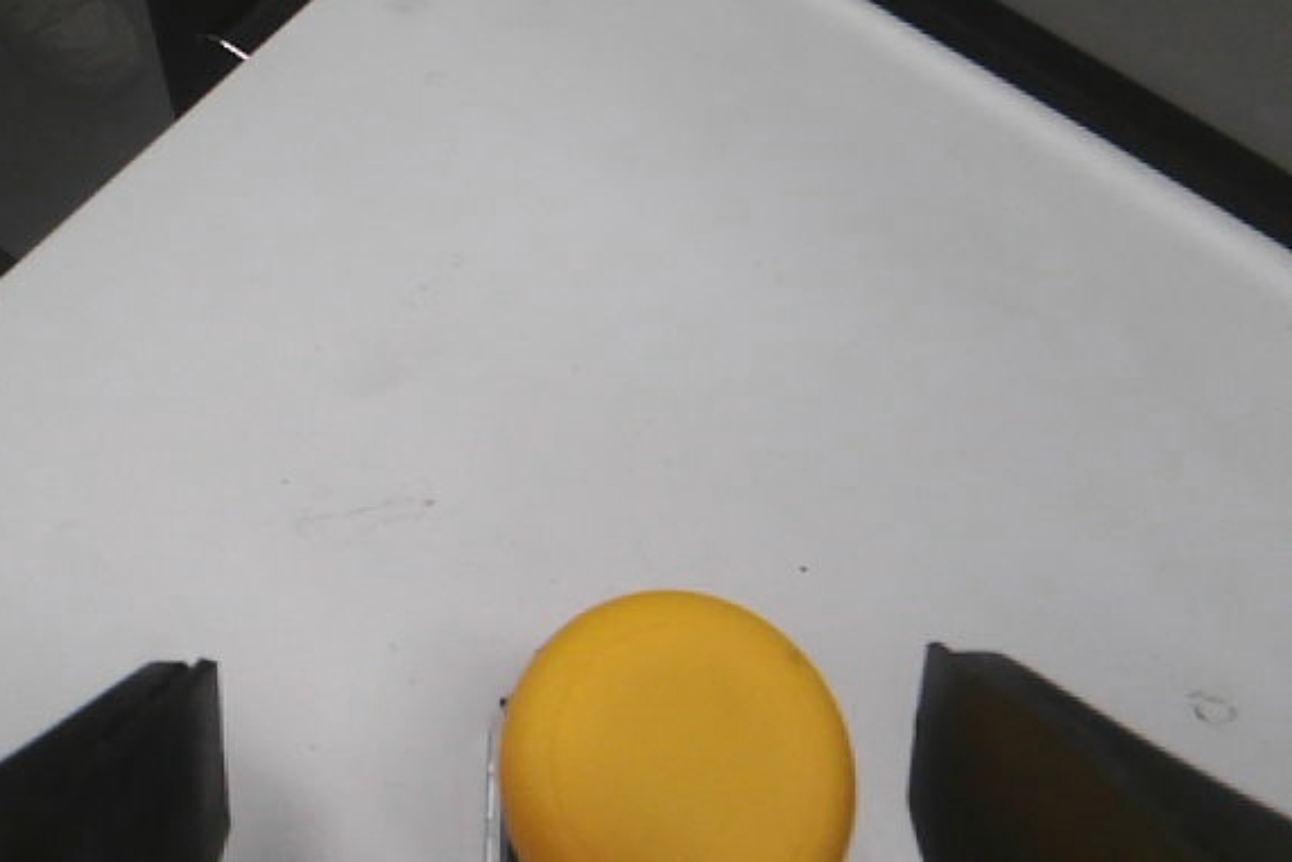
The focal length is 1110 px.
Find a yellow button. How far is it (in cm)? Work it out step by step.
Position in the image: (682, 765)
Edges: (503, 779), (854, 779)
Span in pixels = 854 - 503 = 351 px
Physical span ~ 3.7 cm
Distance = focal length * physical span / span in pixels = 1110 * 3.7 / 351 = 11.7 cm
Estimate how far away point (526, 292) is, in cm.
22.4
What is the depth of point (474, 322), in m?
0.219
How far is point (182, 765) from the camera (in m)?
0.100
